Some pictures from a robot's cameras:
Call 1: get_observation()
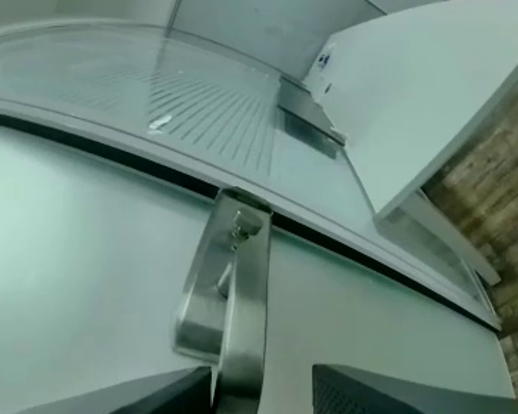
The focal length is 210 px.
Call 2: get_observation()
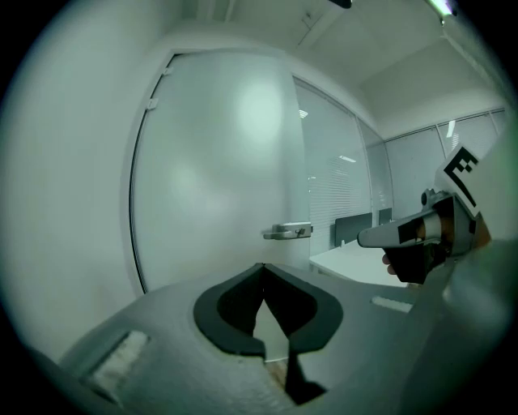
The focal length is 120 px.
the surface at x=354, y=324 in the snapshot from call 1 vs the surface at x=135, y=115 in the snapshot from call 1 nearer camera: the surface at x=354, y=324 in the snapshot from call 1
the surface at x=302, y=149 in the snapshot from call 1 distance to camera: 56 cm
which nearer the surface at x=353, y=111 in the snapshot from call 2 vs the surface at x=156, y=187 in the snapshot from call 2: the surface at x=156, y=187 in the snapshot from call 2
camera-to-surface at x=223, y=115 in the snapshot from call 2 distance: 60 cm
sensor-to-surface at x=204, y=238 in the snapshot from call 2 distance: 56 cm
